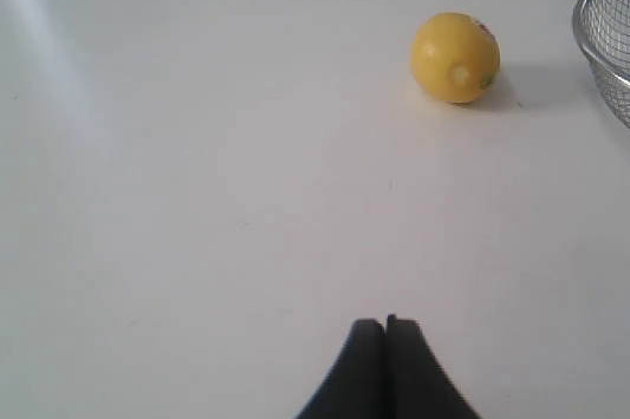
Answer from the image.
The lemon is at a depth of 362 millimeters.
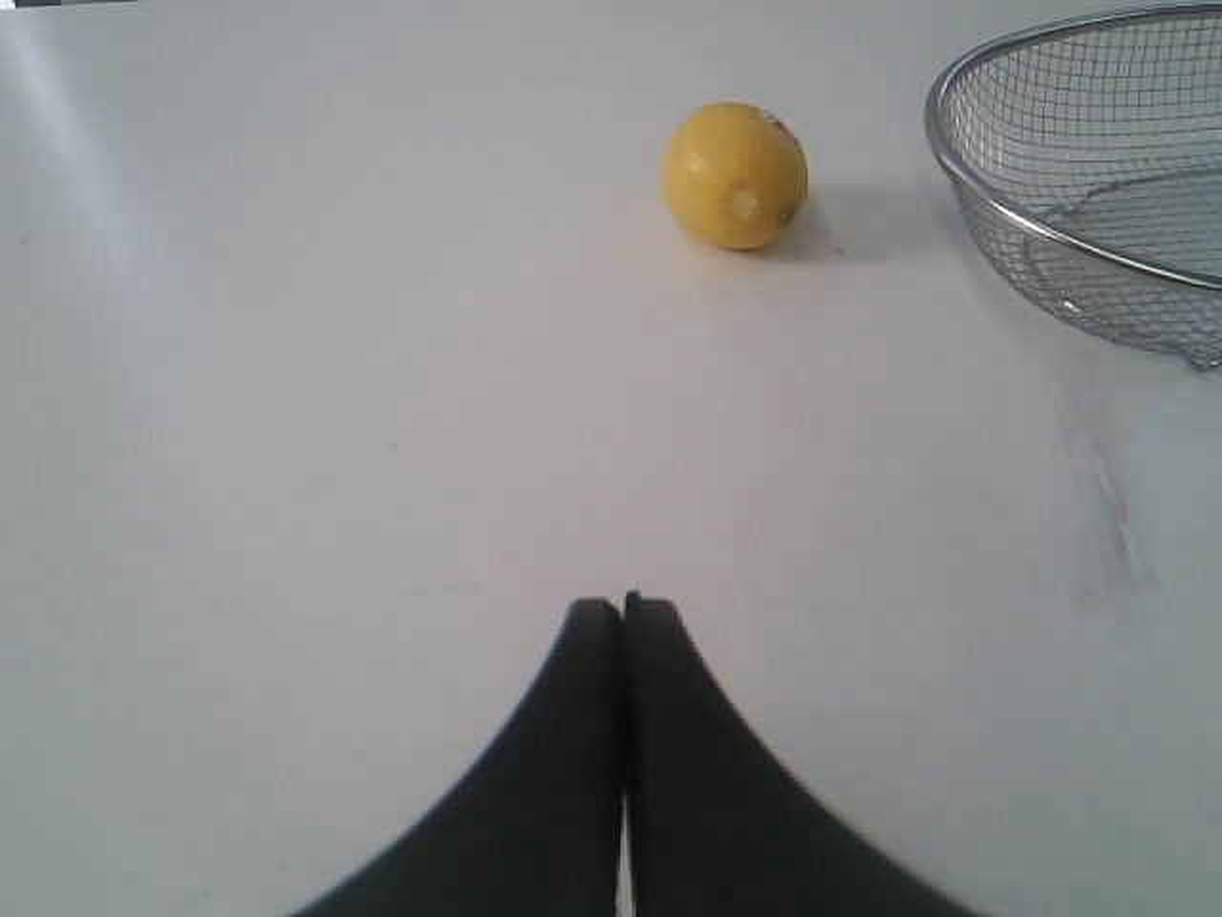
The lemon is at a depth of 362 millimeters.
